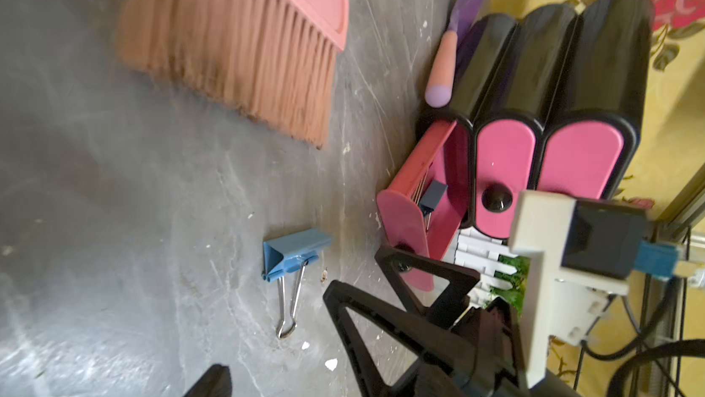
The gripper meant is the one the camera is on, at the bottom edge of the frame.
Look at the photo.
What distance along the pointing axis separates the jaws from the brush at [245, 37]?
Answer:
9.3 cm or so.
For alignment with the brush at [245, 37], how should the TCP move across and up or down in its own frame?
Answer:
Shift 3.5 cm to the left and 10.0 cm up.
